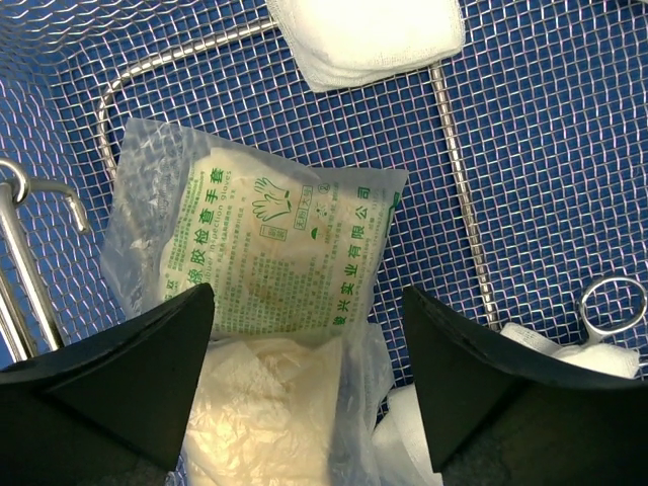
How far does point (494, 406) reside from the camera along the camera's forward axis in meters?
0.072

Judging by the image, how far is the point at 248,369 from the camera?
0.536 ft

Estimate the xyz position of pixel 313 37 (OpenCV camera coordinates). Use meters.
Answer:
(-0.003, -0.083, 0.156)

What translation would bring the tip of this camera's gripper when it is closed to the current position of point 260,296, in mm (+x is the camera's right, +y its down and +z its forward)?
(-20, 3, 13)

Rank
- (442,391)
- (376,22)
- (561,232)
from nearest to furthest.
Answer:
(442,391), (376,22), (561,232)

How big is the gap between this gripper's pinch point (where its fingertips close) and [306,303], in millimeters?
14

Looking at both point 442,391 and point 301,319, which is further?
point 301,319

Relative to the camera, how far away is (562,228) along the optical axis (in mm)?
180

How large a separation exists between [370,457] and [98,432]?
14.6 centimetres

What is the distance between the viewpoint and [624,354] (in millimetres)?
162

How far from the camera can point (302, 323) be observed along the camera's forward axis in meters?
0.164

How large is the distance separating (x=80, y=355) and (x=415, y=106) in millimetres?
152

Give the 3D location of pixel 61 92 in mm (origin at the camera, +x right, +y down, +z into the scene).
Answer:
(-112, -67, 169)

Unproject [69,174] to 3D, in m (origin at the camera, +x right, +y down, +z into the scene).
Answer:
(-0.110, -0.032, 0.172)

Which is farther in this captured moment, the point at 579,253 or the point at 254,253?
the point at 579,253

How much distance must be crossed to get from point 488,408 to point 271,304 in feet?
0.336

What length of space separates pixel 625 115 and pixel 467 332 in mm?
145

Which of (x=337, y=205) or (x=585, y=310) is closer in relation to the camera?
(x=337, y=205)

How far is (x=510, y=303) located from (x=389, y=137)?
96 mm

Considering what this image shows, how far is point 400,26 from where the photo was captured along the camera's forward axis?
0.156m

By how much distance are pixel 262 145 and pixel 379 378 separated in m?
0.118

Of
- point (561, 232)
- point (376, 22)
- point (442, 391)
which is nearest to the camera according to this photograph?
point (442, 391)

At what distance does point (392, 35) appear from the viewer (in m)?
0.157

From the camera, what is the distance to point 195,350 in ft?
0.424

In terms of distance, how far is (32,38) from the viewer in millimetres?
150

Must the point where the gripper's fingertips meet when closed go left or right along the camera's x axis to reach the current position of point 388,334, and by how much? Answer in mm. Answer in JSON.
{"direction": "right", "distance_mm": 37}

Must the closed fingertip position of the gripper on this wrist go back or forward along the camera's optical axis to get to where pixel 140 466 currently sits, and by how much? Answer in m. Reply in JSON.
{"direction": "back", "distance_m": 0.058}
